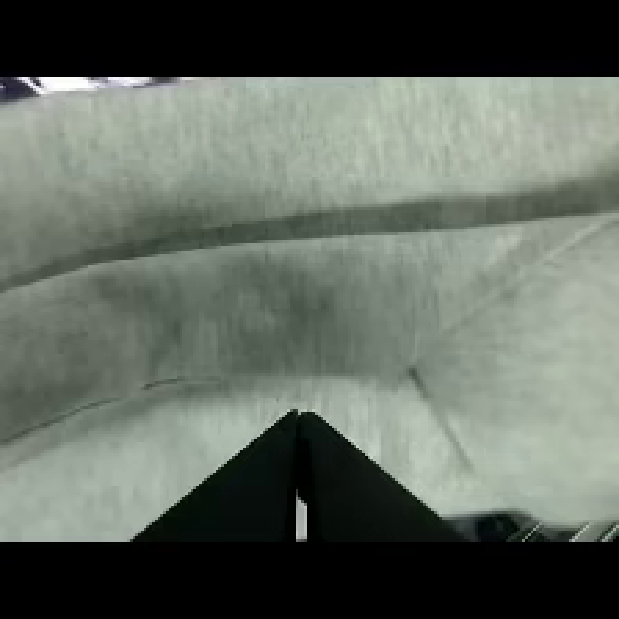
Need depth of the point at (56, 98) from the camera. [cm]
18.5 centimetres
